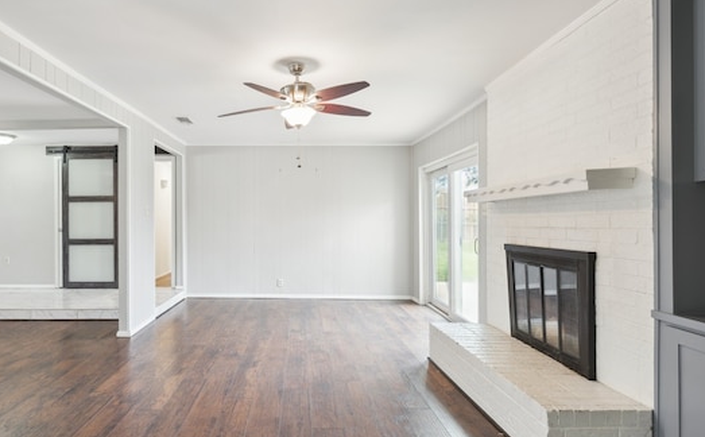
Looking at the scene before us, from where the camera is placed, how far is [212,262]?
7.40 metres

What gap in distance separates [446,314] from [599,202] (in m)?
3.67

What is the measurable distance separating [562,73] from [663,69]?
0.90 m

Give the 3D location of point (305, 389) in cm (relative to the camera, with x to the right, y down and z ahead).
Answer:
(-36, 130, 347)

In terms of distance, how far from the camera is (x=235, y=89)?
14.0ft

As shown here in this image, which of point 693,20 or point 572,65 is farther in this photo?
point 572,65

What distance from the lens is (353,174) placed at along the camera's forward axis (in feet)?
24.0

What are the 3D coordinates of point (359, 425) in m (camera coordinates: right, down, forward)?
(0.05, 1.30, 2.84)

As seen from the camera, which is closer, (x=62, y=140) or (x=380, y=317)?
(x=380, y=317)

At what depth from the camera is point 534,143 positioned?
3.34 metres

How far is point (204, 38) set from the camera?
121 inches

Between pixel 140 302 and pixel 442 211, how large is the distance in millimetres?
4024

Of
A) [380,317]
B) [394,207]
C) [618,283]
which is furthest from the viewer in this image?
[394,207]

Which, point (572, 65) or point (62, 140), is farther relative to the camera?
point (62, 140)

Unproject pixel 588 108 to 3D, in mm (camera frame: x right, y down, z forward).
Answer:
(1448, -673, 2691)

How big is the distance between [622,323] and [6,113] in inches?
253

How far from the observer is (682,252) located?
2.04 m

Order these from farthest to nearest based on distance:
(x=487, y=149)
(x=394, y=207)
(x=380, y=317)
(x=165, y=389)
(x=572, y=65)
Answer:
(x=394, y=207) → (x=380, y=317) → (x=487, y=149) → (x=165, y=389) → (x=572, y=65)

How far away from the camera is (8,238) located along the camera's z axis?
305 inches

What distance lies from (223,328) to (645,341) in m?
4.46

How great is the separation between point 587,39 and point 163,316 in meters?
5.78

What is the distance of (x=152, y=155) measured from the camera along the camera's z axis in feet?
19.4

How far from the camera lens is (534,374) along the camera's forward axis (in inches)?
106
